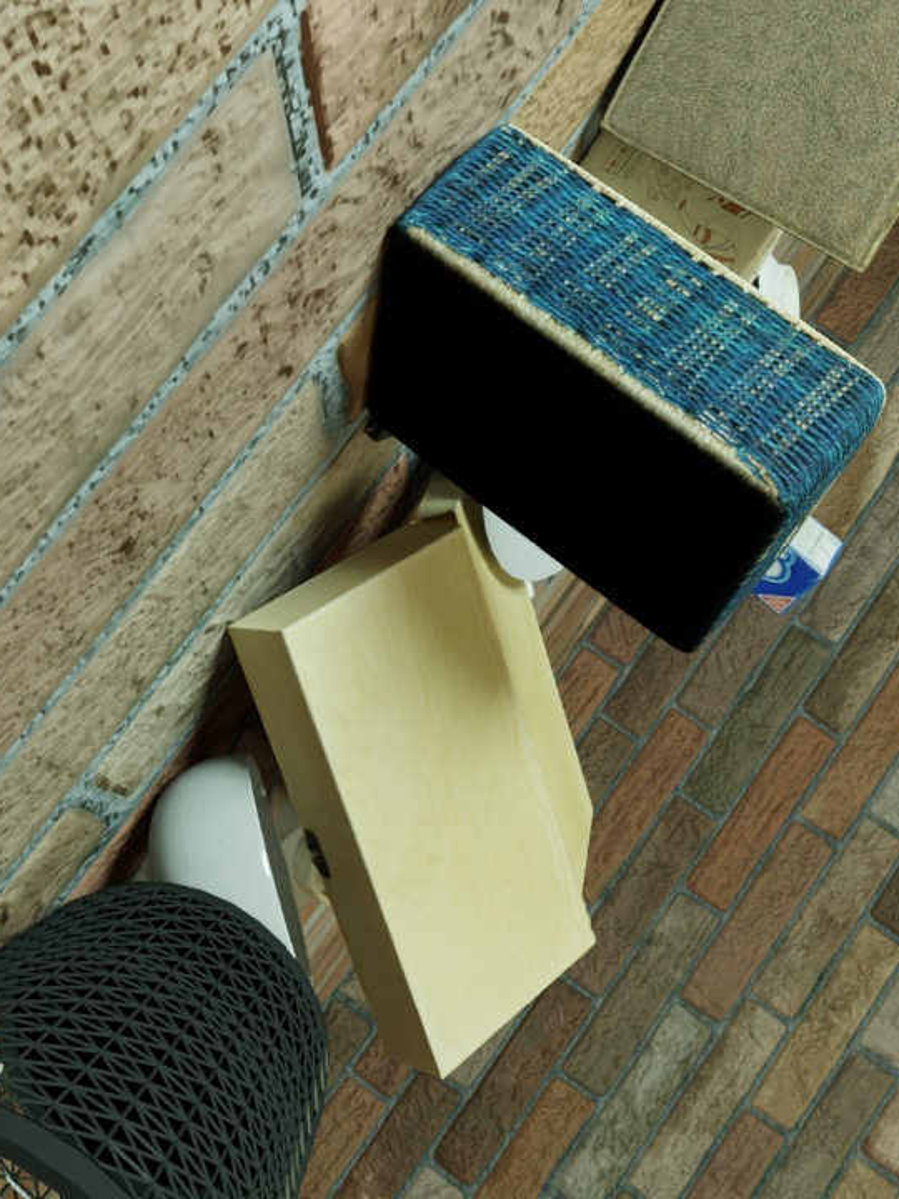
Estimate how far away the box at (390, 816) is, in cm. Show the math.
Endpoints: (355, 552), (524, 1004)
True size ~ 25.7 cm
Apparent size = sqrt((524 - 355)**2 + (1004 - 552)**2) = 483 px
Focal length ~ 1530 px
Depth = focal length * true size / apparent size = 1530 * 25.7 / 483 = 81.4 cm
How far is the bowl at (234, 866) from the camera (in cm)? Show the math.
Endpoints: (247, 755), (299, 964)
True size ~ 11.1 cm
Apparent size = sqrt((299 - 247)**2 + (964 - 755)**2) = 215 px
Depth = focal length * true size / apparent size = 1530 * 11.1 / 215 = 79.0 cm
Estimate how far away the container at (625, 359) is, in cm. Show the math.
Endpoints: (392, 229), (798, 529)
True size ~ 20.5 cm
Apparent size = sqrt((798 - 392)**2 + (529 - 229)**2) = 505 px
Depth = focal length * true size / apparent size = 1530 * 20.5 / 505 = 62.1 cm
